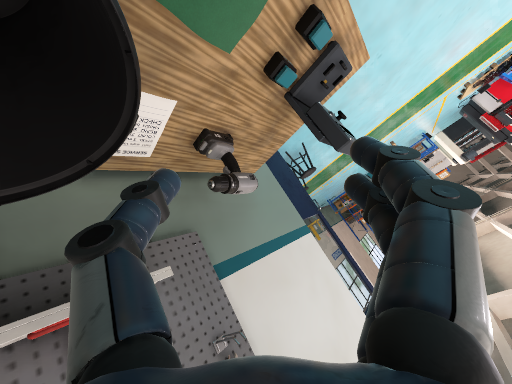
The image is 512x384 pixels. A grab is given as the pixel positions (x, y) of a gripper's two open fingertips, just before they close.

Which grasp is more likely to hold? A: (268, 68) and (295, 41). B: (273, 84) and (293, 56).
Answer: B

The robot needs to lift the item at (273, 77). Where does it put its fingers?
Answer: [[272, 84], [293, 55]]

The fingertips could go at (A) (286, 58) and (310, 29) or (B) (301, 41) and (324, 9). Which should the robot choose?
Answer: B

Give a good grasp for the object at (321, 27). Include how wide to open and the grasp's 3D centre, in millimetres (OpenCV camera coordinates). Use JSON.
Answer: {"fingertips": [[302, 45], [328, 13]], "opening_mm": 81, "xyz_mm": [145, -400, 528]}

